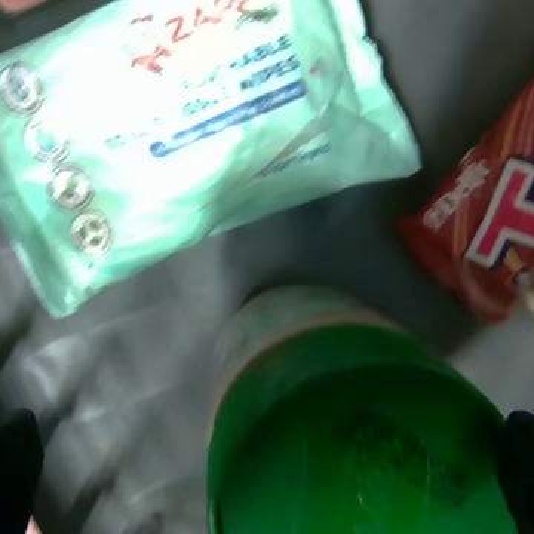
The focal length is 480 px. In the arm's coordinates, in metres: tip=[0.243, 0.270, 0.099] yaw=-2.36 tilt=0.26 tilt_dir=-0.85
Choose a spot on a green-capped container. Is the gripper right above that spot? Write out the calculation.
Green-capped container: pixel (358, 436)
Where the gripper would land: (259, 438)
Gap right in the image: about 0.017 m
Gap up in the image: about 0.006 m
Image right, in the arm's axes = (cos(yaw), sin(yaw)) = (cos(-2.36), sin(-2.36)) = (-0.710, -0.704)
Image up, in the arm's axes = (-sin(yaw), cos(yaw)) = (0.704, -0.710)
Move = gap right * image right + gap up * image up = 0.017 * (-0.710, -0.704) + 0.006 * (0.704, -0.710) = (-0.008, -0.016) m
Goal = tip + move = (0.243, 0.270) + (-0.008, -0.016) = (0.235, 0.254) m
Distance to move = sqrt((-0.008)^2 + (-0.016)^2) = 0.018 m
Lined up (within 0.02 m)? 0.018 < 0.02, so yes
